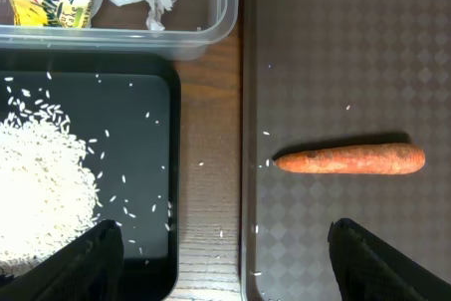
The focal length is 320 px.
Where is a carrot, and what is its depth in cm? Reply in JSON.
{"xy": [387, 159], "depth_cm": 27.1}
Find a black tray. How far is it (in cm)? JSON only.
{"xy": [109, 105], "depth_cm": 27.1}
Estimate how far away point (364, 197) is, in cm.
29.4
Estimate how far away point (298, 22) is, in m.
0.291
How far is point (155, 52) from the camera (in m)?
0.239
